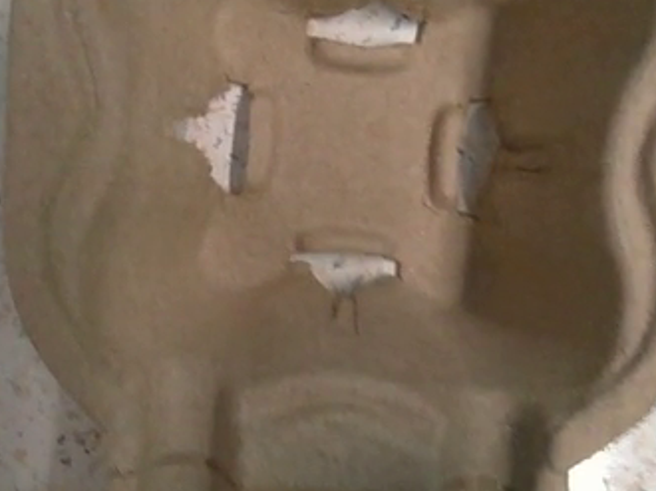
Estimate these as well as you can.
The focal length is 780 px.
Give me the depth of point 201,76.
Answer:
0.143m.
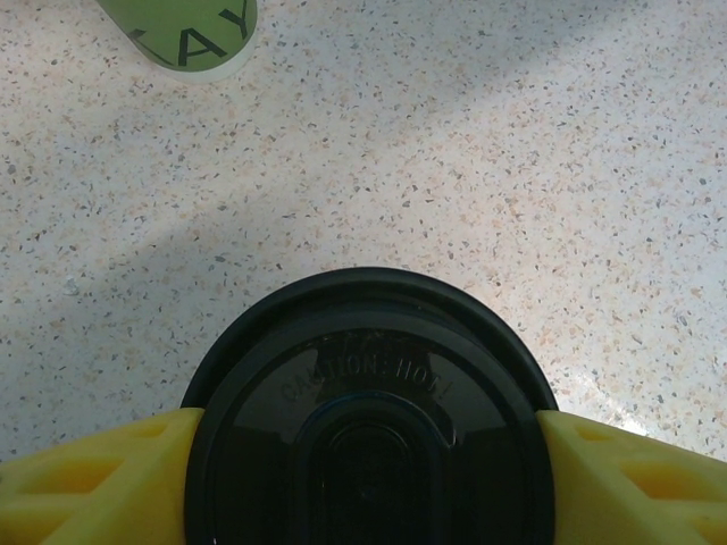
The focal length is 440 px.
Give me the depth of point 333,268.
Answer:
0.219m.
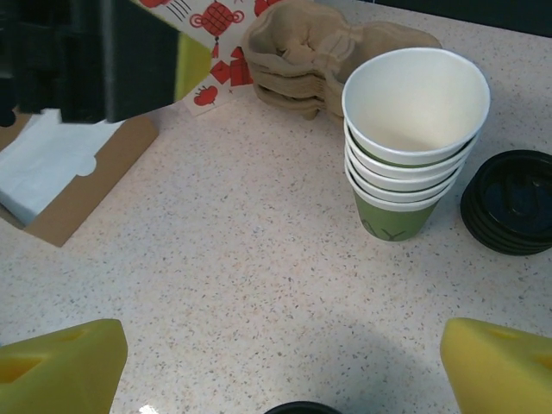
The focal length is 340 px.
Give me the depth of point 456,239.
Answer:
0.340m.
